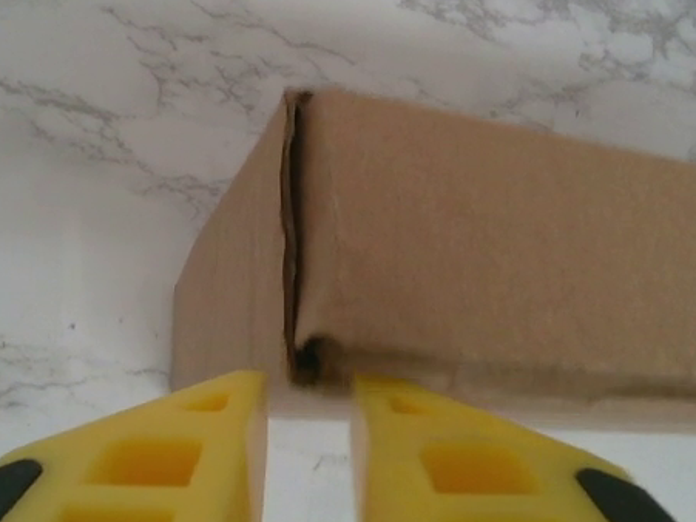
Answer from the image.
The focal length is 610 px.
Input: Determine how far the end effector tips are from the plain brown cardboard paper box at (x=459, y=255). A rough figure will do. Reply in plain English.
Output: It's 4 cm.
